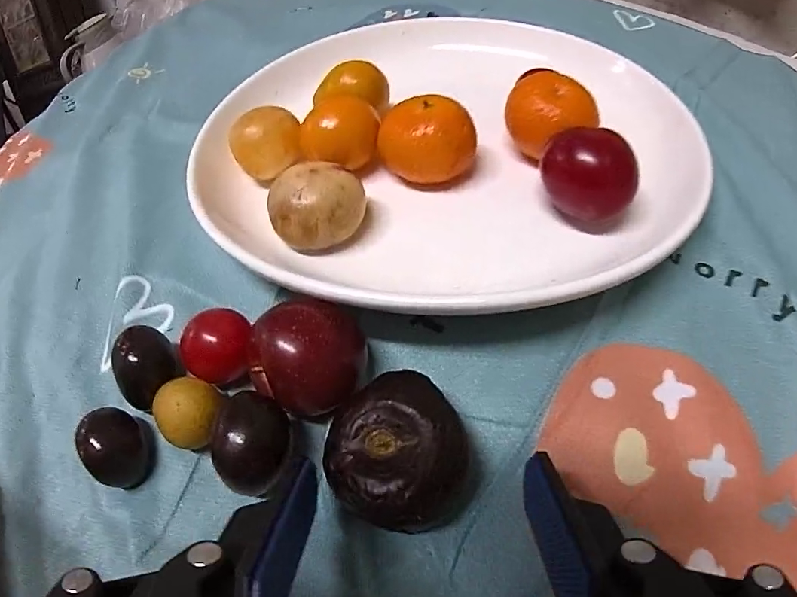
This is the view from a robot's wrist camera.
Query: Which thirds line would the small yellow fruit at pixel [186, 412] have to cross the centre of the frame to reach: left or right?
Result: right
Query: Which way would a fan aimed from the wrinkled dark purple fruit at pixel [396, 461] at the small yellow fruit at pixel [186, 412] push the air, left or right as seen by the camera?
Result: left
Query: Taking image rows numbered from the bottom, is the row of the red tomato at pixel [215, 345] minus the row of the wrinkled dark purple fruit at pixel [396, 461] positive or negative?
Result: positive
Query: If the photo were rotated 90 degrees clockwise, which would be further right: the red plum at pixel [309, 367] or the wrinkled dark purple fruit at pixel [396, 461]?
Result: the red plum
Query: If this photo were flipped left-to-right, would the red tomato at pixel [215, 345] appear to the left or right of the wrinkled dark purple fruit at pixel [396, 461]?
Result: right
